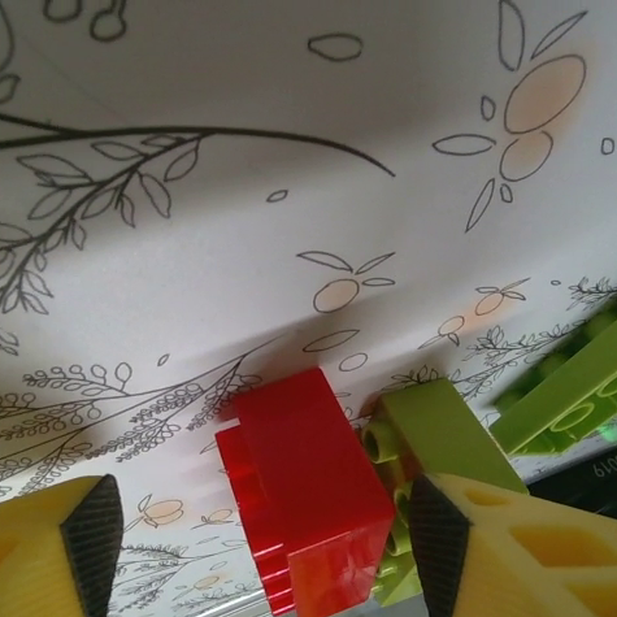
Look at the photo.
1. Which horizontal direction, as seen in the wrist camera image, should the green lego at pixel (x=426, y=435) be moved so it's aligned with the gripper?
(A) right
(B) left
B
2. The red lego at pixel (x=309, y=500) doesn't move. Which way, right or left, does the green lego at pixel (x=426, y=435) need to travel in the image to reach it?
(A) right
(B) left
B
